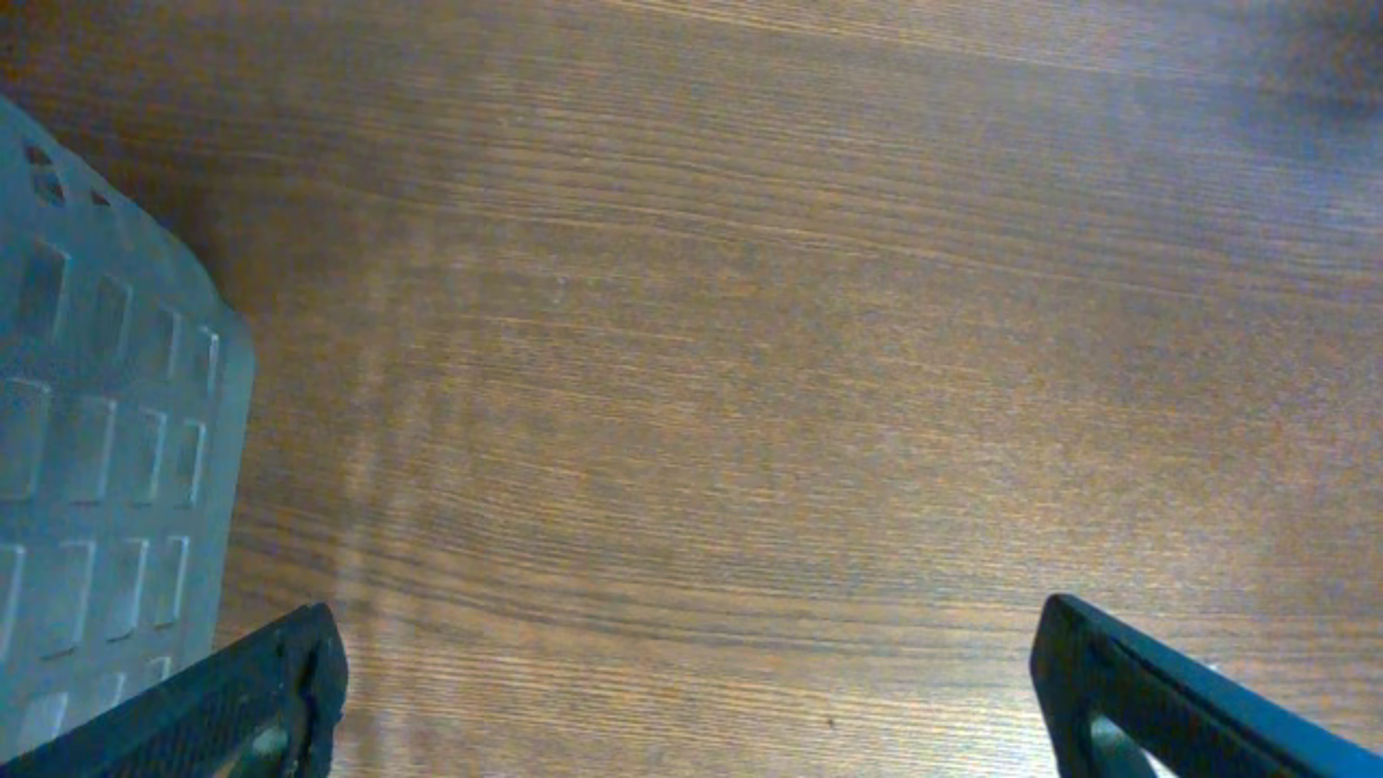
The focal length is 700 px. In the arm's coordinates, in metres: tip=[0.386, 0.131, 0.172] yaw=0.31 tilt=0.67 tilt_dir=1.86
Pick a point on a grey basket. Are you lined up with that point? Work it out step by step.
Grey basket: pixel (126, 357)
Where the gripper would land if lowered vertically: (682, 574)
Error right in the image ~ -0.161 m
Error up in the image ~ 0.063 m
Image right, in the arm's axes = (cos(yaw), sin(yaw)) = (cos(0.31), sin(0.31)) = (0.952, 0.305)
Image up, in the arm's axes = (-sin(yaw), cos(yaw)) = (-0.305, 0.952)
Move = error right * image right + error up * image up = -0.161 * (0.952, 0.305) + 0.063 * (-0.305, 0.952) = (-0.172, 0.011) m
New position = tip + move = (0.386, 0.131) + (-0.172, 0.011) = (0.214, 0.142) m
Length of the move = sqrt((-0.172)**2 + 0.011**2) = 0.172 m
Lined up (within 0.02 m)? 0.172 >= 0.02, so no
